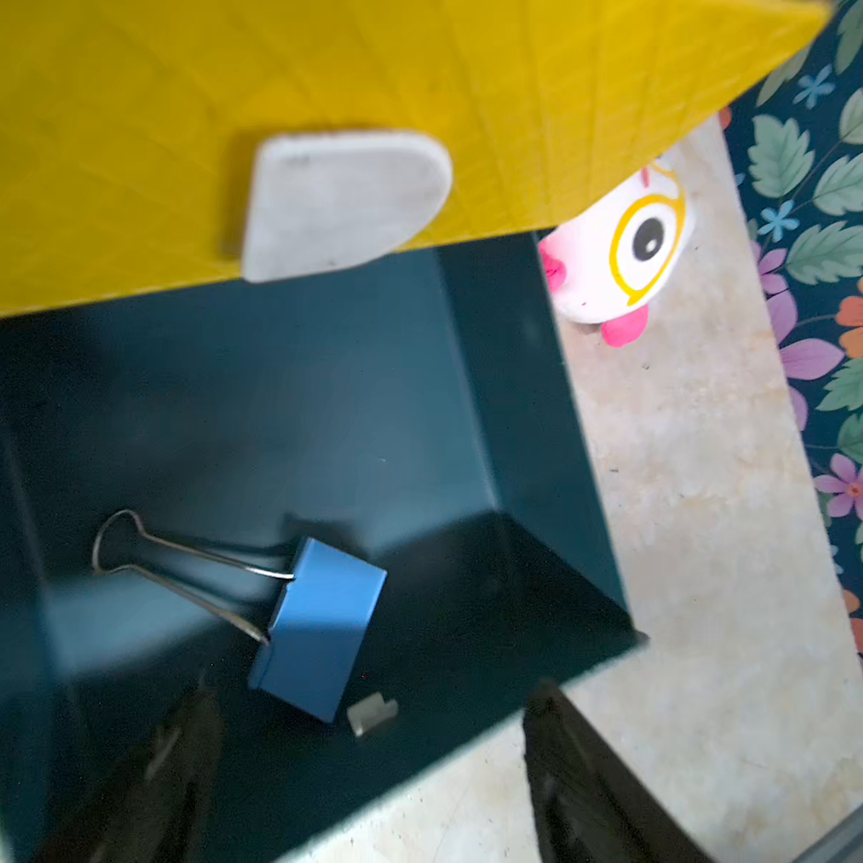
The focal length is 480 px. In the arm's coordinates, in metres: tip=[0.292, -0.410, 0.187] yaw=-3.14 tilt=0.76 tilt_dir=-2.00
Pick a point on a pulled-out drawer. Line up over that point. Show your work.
Pulled-out drawer: pixel (234, 418)
Going straight down, the gripper lands at: (297, 637)
Gap right in the image: about -0.025 m
Gap up in the image: about 0.071 m
Image right, in the arm's axes = (cos(yaw), sin(yaw)) = (cos(-3.14), sin(-3.14)) = (-1.000, -0.002)
Image up, in the arm's axes = (-sin(yaw), cos(yaw)) = (0.002, -1.000)
Move = gap right * image right + gap up * image up = -0.025 * (-1.000, -0.002) + 0.071 * (0.002, -1.000) = (0.025, -0.071) m
Target = tip + move = (0.292, -0.410) + (0.025, -0.071) = (0.317, -0.481) m
Length of the move = sqrt(0.025^2 + (-0.071)^2) = 0.075 m
Lined up to begin with (within 0.02 m)? 0.075 >= 0.02, so no
